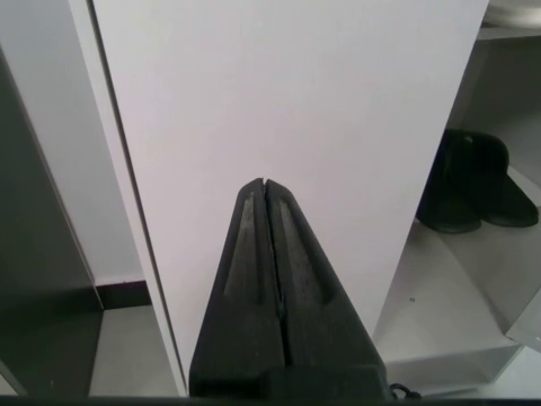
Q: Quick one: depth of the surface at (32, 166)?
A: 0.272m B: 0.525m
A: B
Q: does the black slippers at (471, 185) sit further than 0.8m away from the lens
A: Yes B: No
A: B
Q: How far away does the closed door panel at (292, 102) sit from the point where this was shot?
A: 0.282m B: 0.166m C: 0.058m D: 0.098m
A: A
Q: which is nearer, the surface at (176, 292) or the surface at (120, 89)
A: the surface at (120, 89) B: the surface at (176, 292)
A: A
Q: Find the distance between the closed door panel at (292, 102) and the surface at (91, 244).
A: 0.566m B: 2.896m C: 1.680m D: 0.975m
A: A
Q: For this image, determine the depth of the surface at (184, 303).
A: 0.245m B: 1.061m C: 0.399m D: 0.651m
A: C
